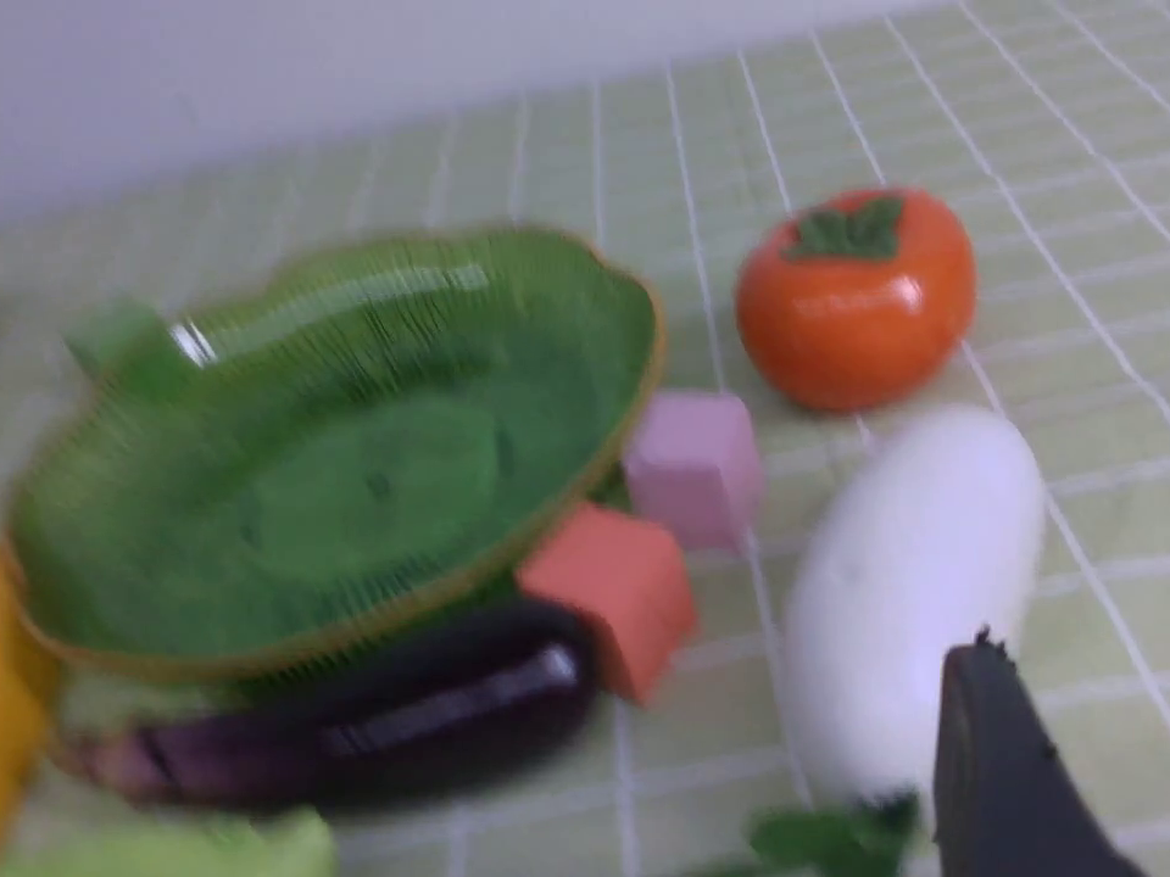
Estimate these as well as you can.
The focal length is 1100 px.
If rows were numbered upward starting from the bottom edge, which of the persimmon or the pink cube at pixel (692,458) would be in a higher-numbered row?
the persimmon

Should a planner that only sees the left half of the picture be able to grasp the persimmon?
no

Using top-left origin pixel coordinates, which of the persimmon or the pink cube at pixel (692,458) has the maximum vertical coordinate?
the pink cube

Would the persimmon have to move rightward in the picture to reach its centre?
no

